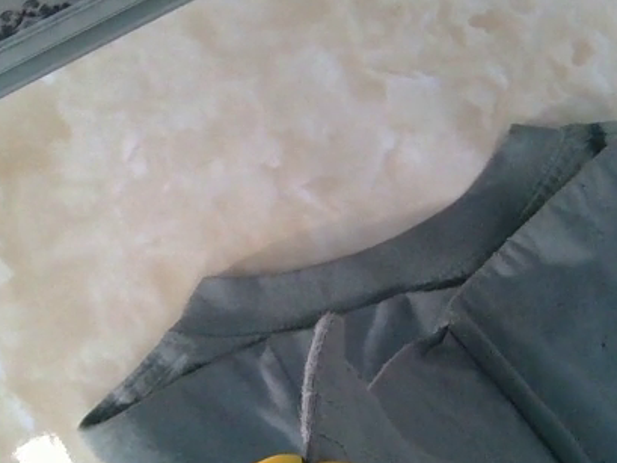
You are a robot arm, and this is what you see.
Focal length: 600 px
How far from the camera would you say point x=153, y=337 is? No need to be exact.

24 centimeters

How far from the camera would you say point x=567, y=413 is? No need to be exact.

24 centimeters

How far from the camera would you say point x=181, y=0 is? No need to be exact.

28 centimeters

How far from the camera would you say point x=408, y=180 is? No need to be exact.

27 centimeters

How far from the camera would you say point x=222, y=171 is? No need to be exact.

26 centimeters

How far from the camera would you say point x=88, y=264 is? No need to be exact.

25 centimeters

